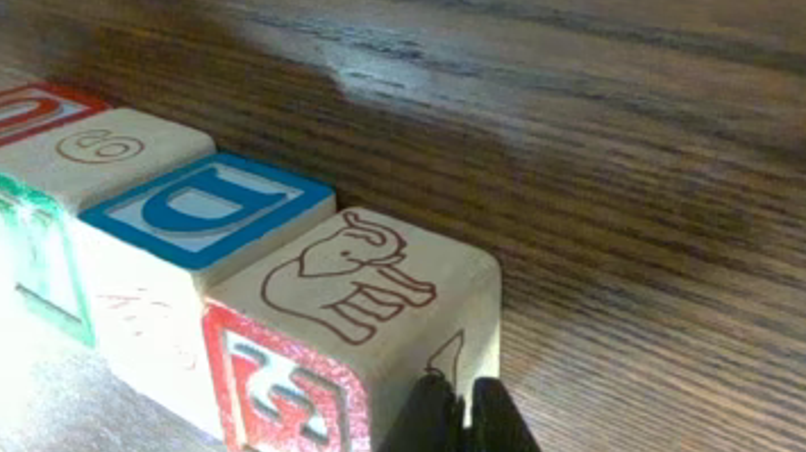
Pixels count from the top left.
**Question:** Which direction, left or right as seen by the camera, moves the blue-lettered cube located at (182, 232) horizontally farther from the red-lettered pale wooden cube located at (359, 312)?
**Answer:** left

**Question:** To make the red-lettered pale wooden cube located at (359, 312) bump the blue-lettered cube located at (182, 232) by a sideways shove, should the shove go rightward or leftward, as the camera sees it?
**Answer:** leftward

